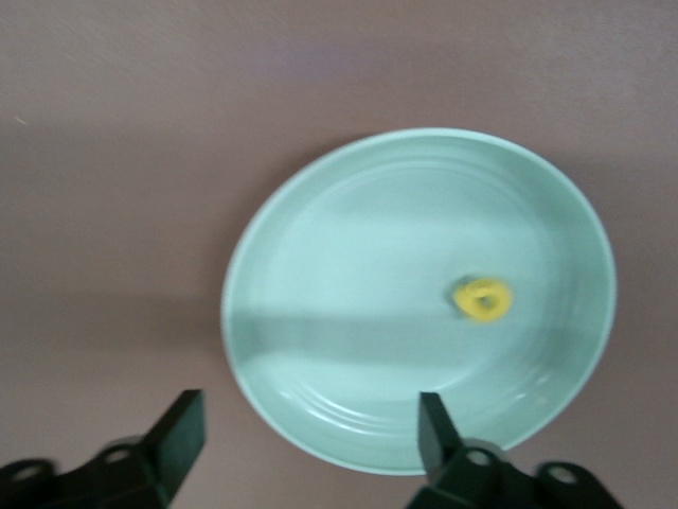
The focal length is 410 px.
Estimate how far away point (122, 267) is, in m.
0.22
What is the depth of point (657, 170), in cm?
21.0
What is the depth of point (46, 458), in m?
0.26
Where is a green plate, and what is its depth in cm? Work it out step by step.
Position in the image: (351, 265)
Edges: (227, 353), (609, 245)
Apparent size = √((609 - 227)² + (353 - 245)²) = 397 px
Real size ≈ 19.5 cm
Depth = focal length · real size / apparent size = 410 · 19.5 / 397 = 20.1 cm
